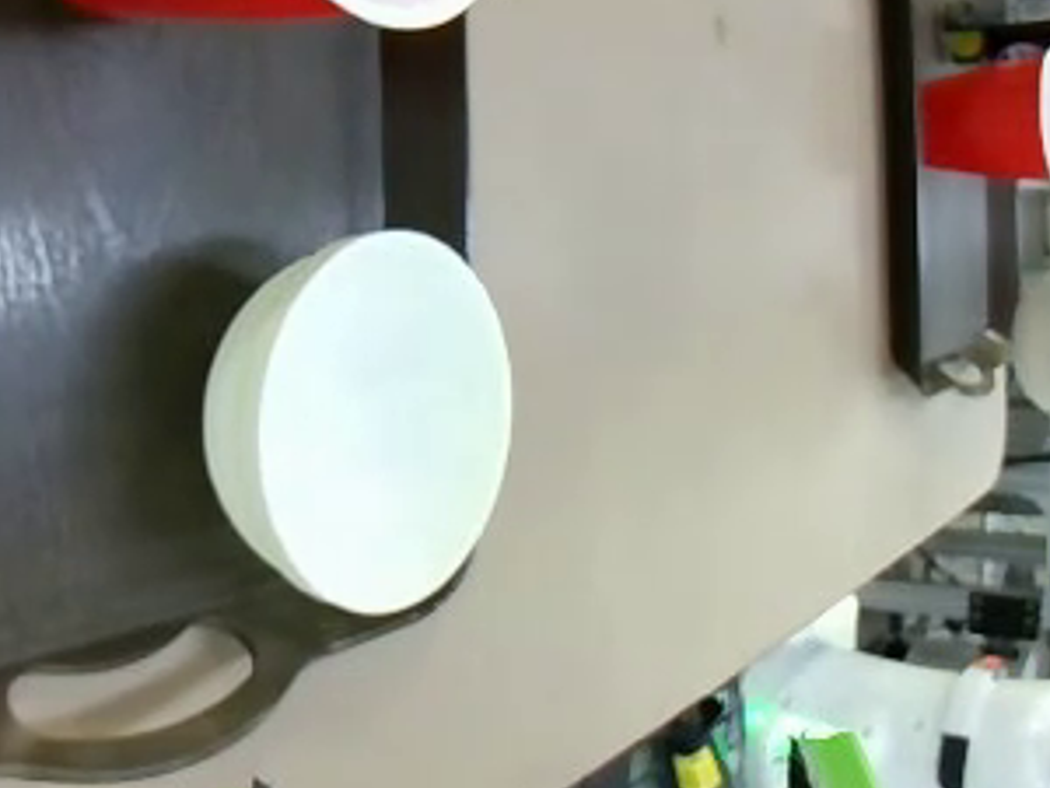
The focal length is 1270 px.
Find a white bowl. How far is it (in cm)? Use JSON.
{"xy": [362, 422], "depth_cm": 38.1}
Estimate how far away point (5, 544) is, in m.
0.352
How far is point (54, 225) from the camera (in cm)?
36.1
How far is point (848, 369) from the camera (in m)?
0.827
